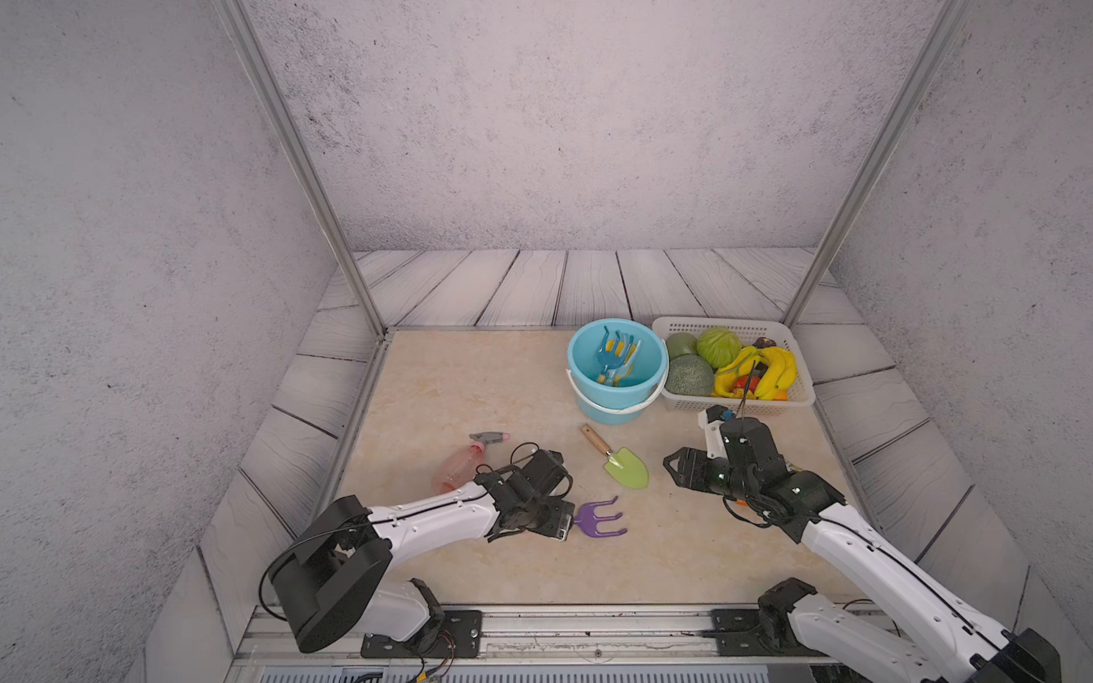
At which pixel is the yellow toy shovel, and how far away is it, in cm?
(630, 359), 100.4 cm
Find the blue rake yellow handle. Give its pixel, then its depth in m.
(618, 348), 1.013 m
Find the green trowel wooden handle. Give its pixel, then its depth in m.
(624, 469), 0.948 m
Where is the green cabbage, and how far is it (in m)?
(718, 347), 0.999 m
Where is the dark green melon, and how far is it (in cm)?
(687, 375), 97.3 cm
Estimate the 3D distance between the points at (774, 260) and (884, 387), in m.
0.395
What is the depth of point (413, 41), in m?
0.760
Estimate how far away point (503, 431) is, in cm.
100.9
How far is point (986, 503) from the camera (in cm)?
68.8
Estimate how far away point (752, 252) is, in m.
1.089
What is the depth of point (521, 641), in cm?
73.8
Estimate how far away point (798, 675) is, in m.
0.707
